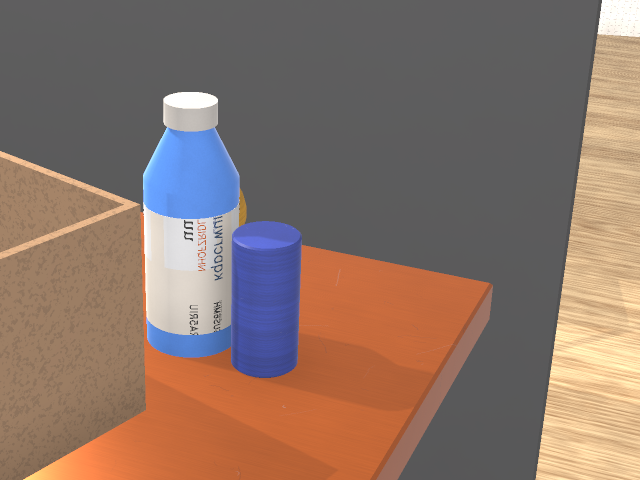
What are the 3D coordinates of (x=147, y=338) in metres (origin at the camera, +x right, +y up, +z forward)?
(-0.103, -0.059, 0.702)

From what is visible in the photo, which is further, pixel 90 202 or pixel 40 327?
pixel 90 202

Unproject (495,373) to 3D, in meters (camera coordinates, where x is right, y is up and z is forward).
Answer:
(0.164, -0.125, 1.099)

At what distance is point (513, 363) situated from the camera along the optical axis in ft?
3.571

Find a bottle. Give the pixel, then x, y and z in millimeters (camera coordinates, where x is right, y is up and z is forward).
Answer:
[189,231], at (-72, 5, 652)

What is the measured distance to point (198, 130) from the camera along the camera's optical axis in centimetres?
64.1

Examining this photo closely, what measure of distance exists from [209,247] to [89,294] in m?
0.102

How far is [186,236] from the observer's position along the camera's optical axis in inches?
25.71

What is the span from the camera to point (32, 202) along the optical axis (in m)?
0.630

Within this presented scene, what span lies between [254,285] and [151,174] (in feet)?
0.277

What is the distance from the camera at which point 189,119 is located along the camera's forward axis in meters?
0.637

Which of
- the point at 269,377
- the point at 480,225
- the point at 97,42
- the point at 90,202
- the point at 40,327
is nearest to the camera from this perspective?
the point at 40,327

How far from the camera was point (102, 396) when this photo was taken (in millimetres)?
602

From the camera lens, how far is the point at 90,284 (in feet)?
1.876

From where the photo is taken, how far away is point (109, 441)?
60.6 cm

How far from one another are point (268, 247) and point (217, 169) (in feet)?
0.175

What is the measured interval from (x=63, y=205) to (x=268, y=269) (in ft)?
0.373

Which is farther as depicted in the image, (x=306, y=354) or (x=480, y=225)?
(x=480, y=225)
